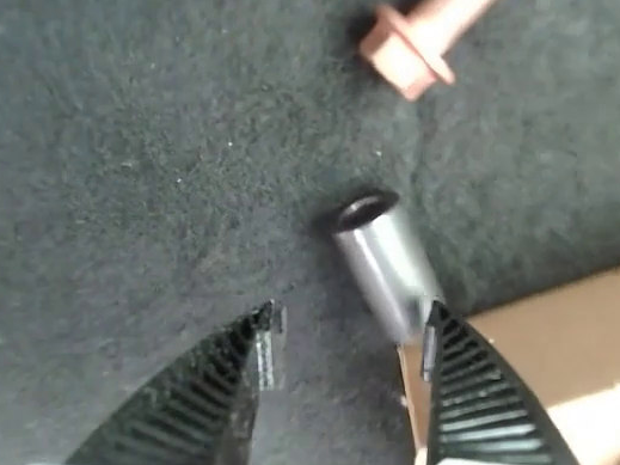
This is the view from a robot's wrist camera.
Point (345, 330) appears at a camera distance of 6.8 inches.
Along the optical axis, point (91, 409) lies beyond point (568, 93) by 1.4 inches.
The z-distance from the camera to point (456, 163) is 5.9 inches.
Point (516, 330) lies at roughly 6.3 inches from the camera.
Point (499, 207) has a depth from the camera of 6.2 inches.
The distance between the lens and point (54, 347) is 6.7 inches.
